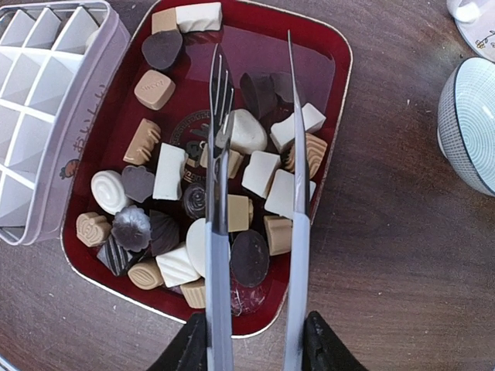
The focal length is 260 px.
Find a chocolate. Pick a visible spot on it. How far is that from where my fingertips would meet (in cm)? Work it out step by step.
Where the fingertips would meet: at (255, 323), depth ≈ 9.2 cm
Chocolate: at (250, 255), depth ≈ 16.0 cm
Forward = object depth − fingertip depth = 16.0 − 9.2 = 6.8 cm
Right of the fingertips ≈ -0.2 cm
Down from the fingertips ≈ -0.9 cm
Total distance = √(forward² + right² + down²) = √(6.8² + (-0.2)² + (-0.9)²) = 6.9 cm
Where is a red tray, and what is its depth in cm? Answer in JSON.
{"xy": [253, 35], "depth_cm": 19.1}
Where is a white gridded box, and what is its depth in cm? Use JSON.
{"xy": [56, 77], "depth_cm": 14.9}
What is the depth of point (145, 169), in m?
0.163
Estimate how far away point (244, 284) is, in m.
0.158
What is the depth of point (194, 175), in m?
0.179
